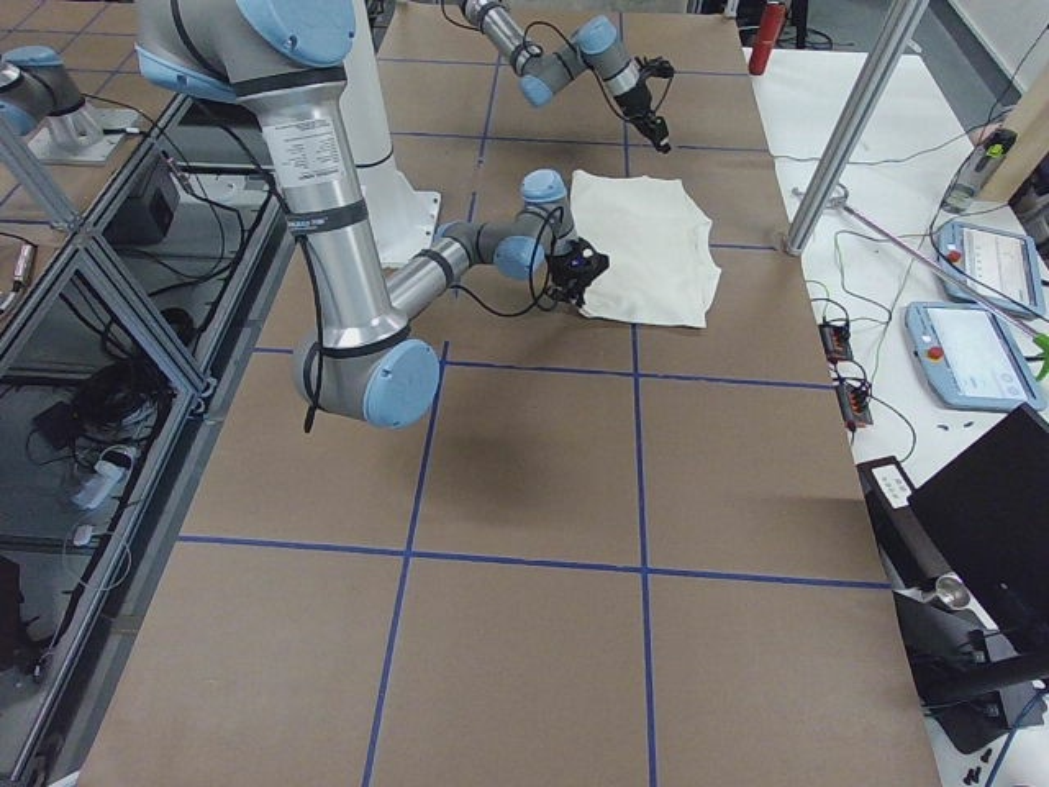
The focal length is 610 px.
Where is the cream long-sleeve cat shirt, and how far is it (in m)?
(656, 243), 1.462 m
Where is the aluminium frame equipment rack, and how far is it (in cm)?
(130, 330), 181.8 cm
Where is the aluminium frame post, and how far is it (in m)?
(897, 30), 1.017 m
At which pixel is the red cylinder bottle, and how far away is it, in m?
(771, 27), 1.985 m
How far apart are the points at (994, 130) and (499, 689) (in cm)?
183.8
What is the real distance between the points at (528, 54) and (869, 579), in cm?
128.4
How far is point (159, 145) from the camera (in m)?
1.82
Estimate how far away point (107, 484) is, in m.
1.87
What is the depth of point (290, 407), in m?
1.19
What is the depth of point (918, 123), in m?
1.96
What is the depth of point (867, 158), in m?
1.86
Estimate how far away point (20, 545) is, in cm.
179.2
